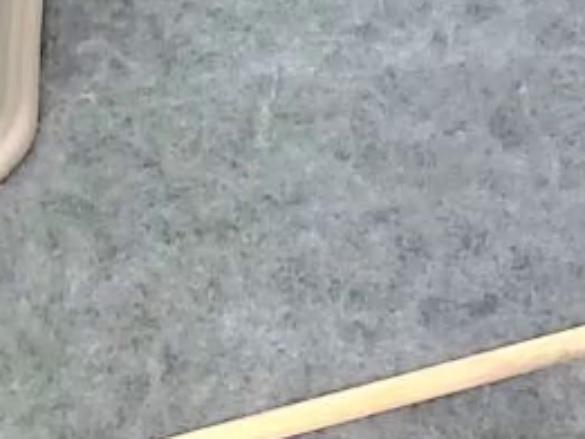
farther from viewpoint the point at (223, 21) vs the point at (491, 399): the point at (223, 21)
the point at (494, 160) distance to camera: 201 mm
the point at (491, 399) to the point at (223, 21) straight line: 106 mm
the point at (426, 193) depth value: 200 mm
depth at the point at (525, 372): 176 mm
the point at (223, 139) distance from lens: 217 mm
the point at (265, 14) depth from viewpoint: 232 mm
